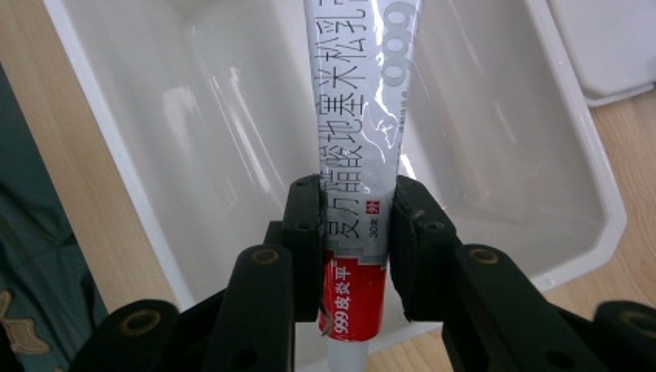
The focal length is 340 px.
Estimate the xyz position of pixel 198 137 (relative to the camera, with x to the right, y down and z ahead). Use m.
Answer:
(-0.085, -0.033, 0.224)

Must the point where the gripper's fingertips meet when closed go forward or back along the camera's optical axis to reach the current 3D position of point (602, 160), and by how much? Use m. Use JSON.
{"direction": "forward", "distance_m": 0.031}

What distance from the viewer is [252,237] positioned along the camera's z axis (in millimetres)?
264

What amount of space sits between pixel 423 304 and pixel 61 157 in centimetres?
31.9

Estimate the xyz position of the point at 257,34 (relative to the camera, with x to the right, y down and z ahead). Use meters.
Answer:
(-0.053, -0.116, 0.255)

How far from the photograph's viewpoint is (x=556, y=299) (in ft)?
0.83

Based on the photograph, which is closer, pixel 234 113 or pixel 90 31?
pixel 90 31

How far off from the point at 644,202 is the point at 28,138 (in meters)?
0.52

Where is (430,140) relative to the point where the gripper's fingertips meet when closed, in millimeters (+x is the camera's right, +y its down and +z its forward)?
(70, -43, 140)

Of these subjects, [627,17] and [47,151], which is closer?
[627,17]

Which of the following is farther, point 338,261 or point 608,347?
point 338,261

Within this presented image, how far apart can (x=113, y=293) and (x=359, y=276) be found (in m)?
0.27

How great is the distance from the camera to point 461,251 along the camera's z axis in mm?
75

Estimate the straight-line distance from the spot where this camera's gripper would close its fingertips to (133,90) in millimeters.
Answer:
132

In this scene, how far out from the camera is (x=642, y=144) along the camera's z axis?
0.24 meters

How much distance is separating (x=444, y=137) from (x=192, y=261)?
0.19 metres

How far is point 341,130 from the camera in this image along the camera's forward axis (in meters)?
0.09

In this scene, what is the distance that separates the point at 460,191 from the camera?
0.25m

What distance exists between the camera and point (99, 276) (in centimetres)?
28.2

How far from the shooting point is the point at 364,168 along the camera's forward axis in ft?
0.30

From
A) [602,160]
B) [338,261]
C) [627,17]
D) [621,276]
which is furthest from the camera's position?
[621,276]

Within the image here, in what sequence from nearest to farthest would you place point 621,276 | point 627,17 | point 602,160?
point 602,160 → point 627,17 → point 621,276

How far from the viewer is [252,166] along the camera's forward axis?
262 mm

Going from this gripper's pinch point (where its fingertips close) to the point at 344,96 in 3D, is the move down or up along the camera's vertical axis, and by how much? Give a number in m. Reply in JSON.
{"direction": "up", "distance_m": 0.031}

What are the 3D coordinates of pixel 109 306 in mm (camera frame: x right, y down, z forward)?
(-185, 101, 283)

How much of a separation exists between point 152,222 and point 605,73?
27.8cm
